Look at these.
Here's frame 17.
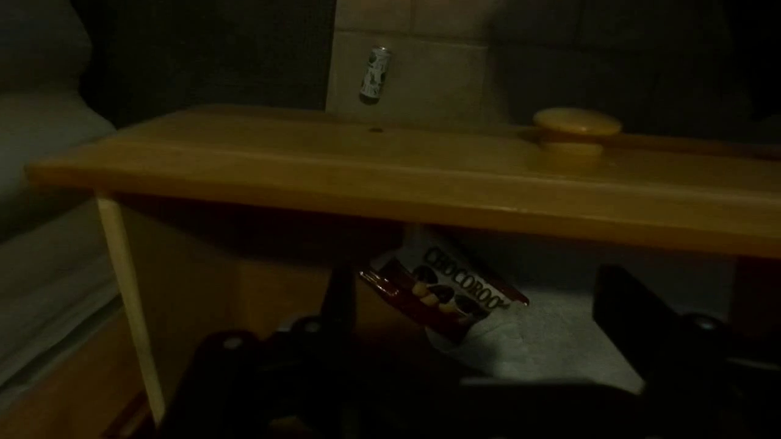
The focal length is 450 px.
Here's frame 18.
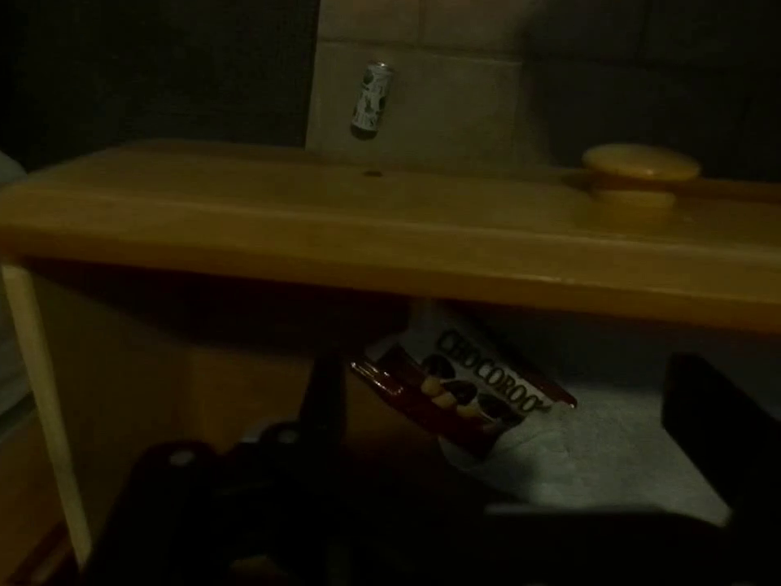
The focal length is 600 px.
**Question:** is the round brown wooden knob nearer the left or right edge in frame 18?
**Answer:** Right

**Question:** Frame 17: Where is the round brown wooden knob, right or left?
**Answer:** Right

